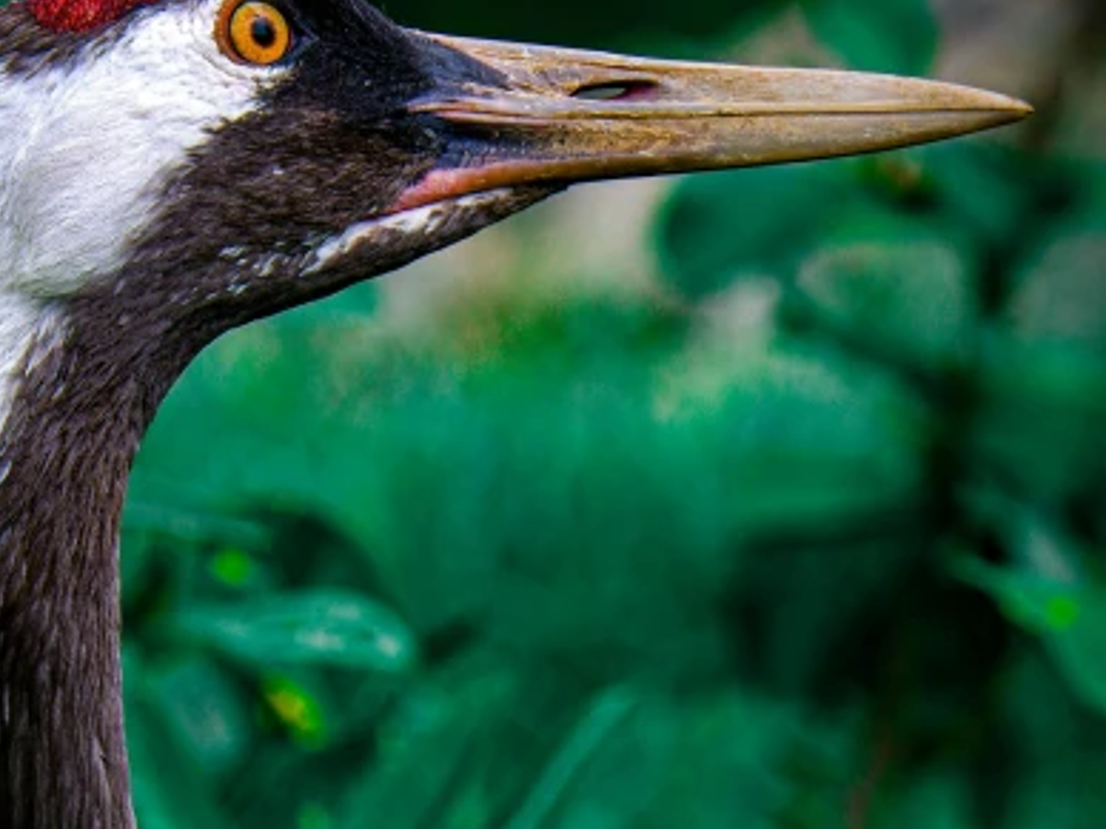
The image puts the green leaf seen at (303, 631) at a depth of 1007 millimeters.
